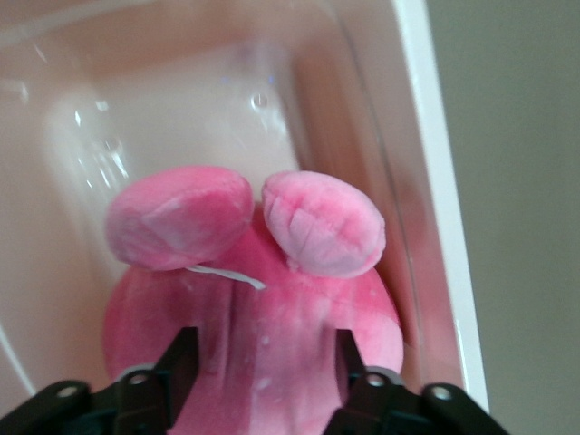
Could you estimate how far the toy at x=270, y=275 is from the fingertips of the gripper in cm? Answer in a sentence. The gap is 3.3 cm.
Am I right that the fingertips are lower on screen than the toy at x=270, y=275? Yes.
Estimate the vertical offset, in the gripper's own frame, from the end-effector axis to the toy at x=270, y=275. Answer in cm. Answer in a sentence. Go 3.1 cm up.
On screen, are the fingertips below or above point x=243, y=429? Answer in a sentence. The fingertips appear above point x=243, y=429 in the photo.
